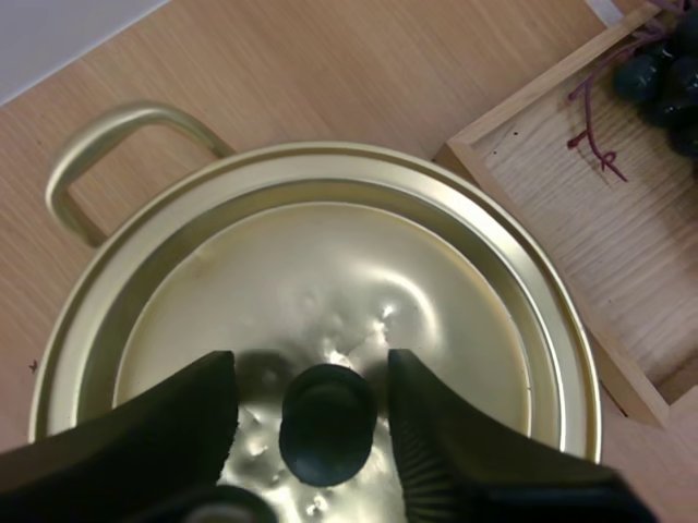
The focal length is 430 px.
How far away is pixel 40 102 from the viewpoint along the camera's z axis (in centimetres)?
21.0

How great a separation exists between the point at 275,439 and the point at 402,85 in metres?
0.18

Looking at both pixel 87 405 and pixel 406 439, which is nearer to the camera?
pixel 406 439

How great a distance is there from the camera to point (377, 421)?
0.12m

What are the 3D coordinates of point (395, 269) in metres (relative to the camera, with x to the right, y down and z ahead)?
(0.012, 0.003, 0.138)

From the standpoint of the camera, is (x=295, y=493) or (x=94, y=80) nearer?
(x=295, y=493)

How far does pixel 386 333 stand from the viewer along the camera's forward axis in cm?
13.3

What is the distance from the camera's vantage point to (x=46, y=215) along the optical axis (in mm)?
204

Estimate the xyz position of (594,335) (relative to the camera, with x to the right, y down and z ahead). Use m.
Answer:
(0.105, 0.033, 0.186)

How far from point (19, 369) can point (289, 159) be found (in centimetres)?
17.0

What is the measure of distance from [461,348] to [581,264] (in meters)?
0.11

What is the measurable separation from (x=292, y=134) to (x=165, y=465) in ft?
0.56

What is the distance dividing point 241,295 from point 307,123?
0.11 metres

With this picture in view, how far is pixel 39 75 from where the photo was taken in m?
0.21

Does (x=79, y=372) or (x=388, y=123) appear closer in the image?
(x=79, y=372)

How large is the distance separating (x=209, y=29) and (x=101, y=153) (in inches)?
5.24

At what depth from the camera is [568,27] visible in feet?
0.75

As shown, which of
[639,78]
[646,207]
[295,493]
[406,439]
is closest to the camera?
[406,439]

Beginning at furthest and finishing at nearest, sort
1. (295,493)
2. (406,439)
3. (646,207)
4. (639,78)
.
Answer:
(646,207) → (639,78) → (295,493) → (406,439)

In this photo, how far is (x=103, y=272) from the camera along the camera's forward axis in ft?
0.43

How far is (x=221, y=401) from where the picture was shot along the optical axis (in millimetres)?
111

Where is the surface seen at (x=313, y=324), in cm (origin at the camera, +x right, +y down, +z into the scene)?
(-1.4, 2.0, 13.3)

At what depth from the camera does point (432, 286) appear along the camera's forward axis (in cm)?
13.8
